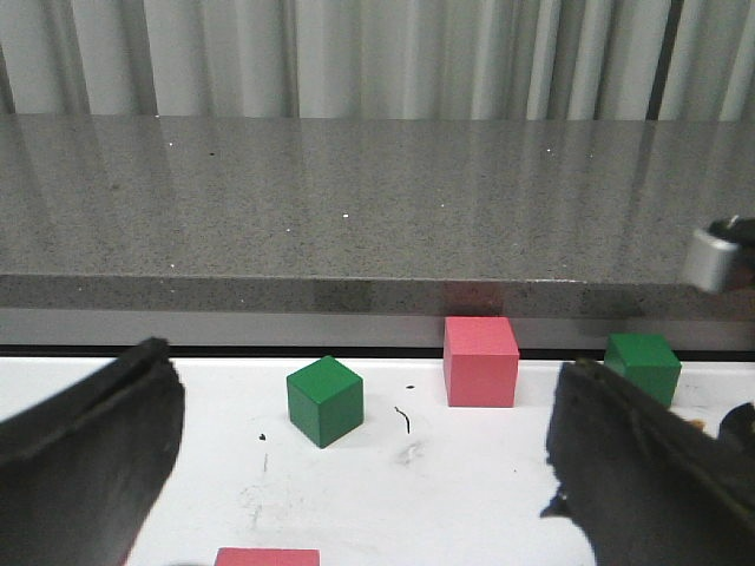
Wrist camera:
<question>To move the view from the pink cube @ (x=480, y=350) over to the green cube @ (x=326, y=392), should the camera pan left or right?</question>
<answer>left</answer>
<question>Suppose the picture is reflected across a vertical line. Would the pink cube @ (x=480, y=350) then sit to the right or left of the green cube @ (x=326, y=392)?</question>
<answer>left</answer>
